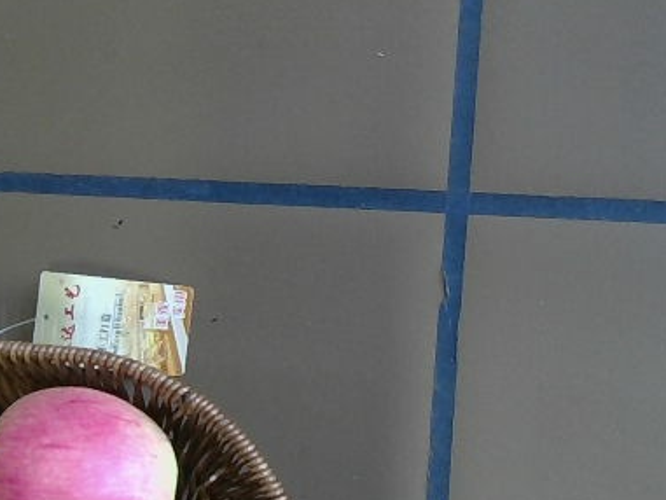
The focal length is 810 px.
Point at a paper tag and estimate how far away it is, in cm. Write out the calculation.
Location: (112, 319)
Endpoints: (35, 311), (189, 332)
Size in the image = sqrt((189 - 35)^2 + (332 - 311)^2) = 155 px
Real size ≈ 7.2 cm
Depth = focal length * real size / size in the image = 810 * 7.2 / 155 = 37.6 cm
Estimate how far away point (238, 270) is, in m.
0.375
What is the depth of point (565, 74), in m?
0.357
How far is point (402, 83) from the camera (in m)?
0.366
